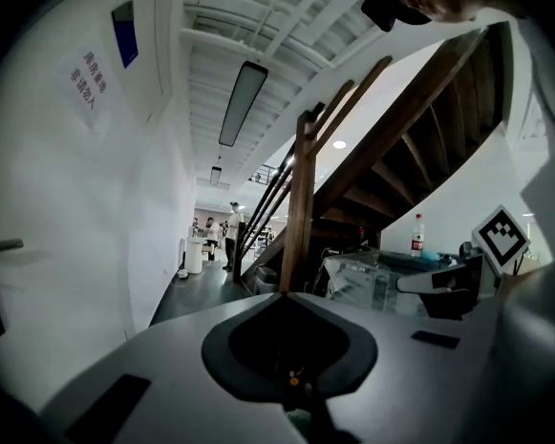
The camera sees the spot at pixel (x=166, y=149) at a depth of 116 cm.
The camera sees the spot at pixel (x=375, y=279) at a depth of 53 cm.
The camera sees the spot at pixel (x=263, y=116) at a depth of 162 cm.
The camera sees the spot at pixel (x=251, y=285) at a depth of 224 cm.
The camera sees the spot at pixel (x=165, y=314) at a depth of 129 cm.
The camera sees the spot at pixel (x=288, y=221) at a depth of 120 cm.
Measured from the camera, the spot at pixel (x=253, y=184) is 486 cm away.
